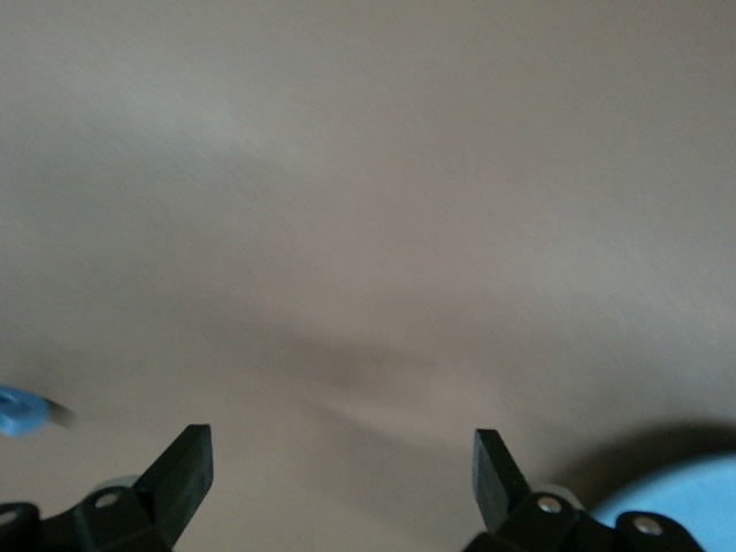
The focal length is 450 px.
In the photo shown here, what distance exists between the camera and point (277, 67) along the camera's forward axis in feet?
0.646

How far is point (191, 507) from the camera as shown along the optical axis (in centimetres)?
13.5

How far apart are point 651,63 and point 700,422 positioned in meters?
0.161

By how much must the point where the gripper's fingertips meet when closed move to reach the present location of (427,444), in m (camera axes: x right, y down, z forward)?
(0.036, 0.015, 0.045)

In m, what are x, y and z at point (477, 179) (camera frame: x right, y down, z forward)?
(0.047, -0.045, 0.197)

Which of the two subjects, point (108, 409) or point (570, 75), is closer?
point (570, 75)

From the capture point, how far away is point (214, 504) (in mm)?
217

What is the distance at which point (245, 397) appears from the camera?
212mm

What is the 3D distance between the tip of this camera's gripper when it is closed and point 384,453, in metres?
0.053

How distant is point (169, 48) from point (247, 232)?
3.51 inches

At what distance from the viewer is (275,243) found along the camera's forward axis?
0.204m

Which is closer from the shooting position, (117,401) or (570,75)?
(570,75)

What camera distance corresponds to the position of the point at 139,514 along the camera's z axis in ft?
0.321

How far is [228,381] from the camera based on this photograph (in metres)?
0.211

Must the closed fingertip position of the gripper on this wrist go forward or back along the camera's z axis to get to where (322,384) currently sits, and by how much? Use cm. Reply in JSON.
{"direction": "forward", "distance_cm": 4.5}

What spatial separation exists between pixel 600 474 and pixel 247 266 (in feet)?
0.624

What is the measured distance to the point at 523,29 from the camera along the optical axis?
190 mm

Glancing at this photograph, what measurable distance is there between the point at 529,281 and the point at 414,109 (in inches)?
3.61

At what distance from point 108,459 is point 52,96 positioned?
0.175 meters

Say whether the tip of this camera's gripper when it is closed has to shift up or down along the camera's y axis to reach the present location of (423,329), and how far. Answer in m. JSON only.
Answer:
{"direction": "up", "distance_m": 0.040}

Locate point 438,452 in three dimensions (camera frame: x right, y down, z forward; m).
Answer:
(0.032, 0.081, 0.209)

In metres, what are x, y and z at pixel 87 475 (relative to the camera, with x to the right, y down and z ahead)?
(-0.141, 0.097, 0.219)

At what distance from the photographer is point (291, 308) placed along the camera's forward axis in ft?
0.677

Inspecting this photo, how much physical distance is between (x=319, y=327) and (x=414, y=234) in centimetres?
6.1
